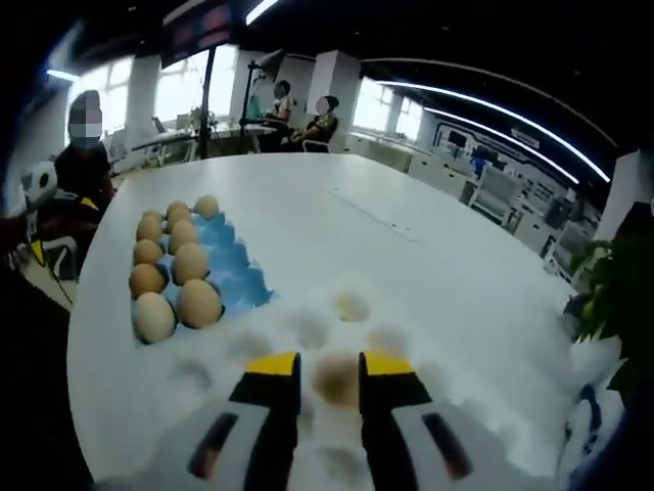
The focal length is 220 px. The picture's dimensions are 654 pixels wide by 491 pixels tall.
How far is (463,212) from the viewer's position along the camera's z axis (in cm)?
67.8

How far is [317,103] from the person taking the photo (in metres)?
2.15

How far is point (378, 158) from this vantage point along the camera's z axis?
125.41 inches

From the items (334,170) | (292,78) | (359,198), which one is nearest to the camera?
(359,198)

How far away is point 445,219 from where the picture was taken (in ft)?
1.84

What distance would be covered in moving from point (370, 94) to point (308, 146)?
4338 mm

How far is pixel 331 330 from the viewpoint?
0.555 ft

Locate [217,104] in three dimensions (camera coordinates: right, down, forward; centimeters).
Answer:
(-231.3, -304.1, 317.3)

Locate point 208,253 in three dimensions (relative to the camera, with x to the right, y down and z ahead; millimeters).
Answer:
(-132, 0, 208)

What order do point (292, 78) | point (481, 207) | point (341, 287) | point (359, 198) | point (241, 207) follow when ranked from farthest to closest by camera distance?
point (292, 78) → point (481, 207) → point (359, 198) → point (241, 207) → point (341, 287)

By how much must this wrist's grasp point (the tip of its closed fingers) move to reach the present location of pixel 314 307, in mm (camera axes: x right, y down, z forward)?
(-25, -7, 59)

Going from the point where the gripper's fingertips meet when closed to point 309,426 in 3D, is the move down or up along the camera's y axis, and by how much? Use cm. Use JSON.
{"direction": "down", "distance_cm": 5.4}

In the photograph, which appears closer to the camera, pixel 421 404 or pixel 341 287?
pixel 421 404

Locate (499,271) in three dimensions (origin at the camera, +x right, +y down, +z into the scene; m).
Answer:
(0.390, 0.042, 0.383)

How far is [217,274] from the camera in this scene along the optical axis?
18.9cm

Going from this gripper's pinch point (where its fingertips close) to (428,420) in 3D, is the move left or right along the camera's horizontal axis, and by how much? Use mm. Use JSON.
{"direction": "right", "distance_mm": 22}

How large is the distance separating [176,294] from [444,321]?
1.012 feet

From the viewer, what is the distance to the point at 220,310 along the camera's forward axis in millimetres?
161

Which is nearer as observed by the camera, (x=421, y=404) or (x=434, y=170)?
(x=421, y=404)

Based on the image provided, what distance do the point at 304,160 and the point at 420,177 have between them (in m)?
2.13

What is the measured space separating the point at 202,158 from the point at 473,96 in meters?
5.22

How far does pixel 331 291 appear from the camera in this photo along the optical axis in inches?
8.25

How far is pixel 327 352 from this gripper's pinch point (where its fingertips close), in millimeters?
33

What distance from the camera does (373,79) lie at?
4372mm

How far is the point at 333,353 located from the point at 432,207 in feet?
2.04

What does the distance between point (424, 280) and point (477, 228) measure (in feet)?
1.45

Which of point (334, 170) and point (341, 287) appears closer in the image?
point (341, 287)
